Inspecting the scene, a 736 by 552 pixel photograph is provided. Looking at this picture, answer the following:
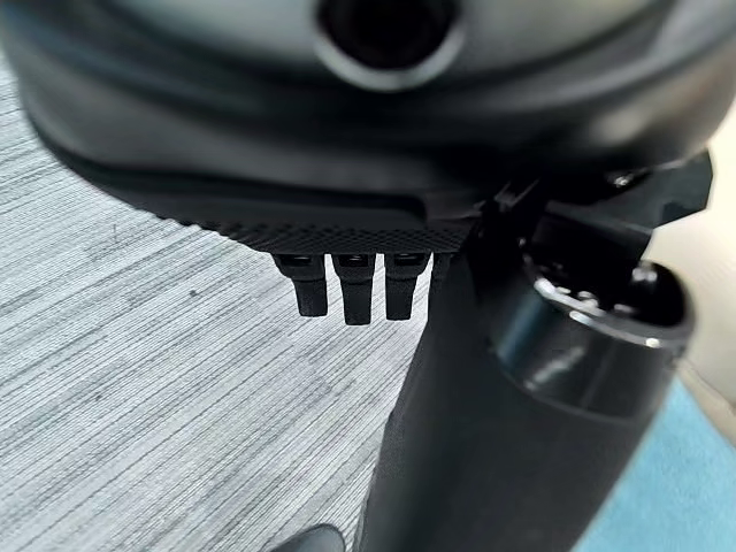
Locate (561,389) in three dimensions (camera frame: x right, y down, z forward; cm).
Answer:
(3.1, 1.7, 6.0)

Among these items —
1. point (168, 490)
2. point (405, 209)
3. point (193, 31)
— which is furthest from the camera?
point (168, 490)

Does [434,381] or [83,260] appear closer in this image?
[434,381]

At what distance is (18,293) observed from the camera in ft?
1.77

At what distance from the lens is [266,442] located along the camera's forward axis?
56.4 centimetres

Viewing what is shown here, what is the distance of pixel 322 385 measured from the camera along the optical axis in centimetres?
61.0

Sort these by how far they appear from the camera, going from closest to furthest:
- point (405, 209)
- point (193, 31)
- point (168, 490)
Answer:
point (193, 31) → point (405, 209) → point (168, 490)

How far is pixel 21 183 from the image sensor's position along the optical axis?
1.913ft

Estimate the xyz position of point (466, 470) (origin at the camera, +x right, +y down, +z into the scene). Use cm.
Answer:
(2.0, 4.4, 8.5)

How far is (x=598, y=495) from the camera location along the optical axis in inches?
3.04

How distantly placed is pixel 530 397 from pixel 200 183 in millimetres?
73

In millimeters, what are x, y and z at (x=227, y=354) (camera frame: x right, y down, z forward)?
(-264, 110, 585)

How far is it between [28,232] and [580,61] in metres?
0.81

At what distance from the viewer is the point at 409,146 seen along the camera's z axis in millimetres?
56

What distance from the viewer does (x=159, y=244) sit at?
60.9cm

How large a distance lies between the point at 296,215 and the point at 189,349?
0.60 meters

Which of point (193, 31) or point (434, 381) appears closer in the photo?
point (193, 31)

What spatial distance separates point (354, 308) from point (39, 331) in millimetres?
639

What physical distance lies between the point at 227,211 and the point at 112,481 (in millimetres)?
637

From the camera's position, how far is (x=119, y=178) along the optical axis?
0.06 meters

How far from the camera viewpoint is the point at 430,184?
61 millimetres
